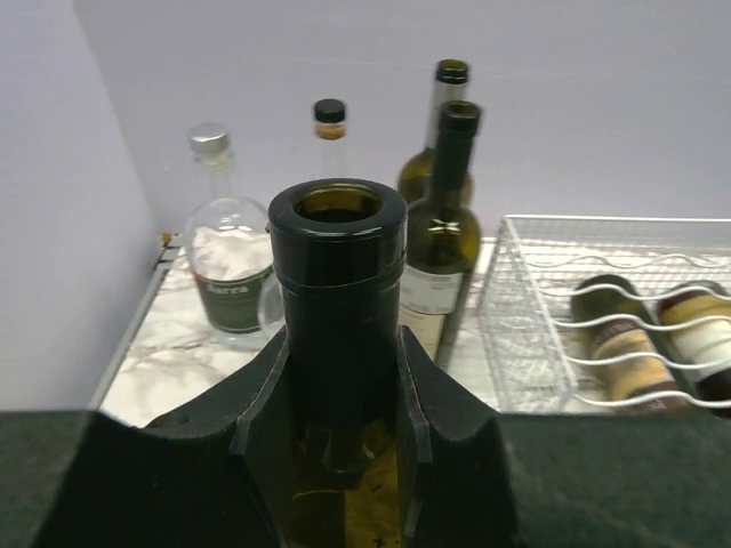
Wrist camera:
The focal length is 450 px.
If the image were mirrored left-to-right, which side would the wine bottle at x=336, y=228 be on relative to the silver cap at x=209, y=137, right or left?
Left
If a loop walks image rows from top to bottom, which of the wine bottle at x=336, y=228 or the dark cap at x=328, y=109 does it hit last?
The wine bottle
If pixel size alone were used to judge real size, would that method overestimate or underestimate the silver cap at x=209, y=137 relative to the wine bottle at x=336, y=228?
Underestimate
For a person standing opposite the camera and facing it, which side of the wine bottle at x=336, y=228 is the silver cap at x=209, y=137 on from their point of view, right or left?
Right
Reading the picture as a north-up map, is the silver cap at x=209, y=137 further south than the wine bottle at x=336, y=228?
No
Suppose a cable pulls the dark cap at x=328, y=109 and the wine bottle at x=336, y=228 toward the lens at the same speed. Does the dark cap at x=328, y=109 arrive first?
No
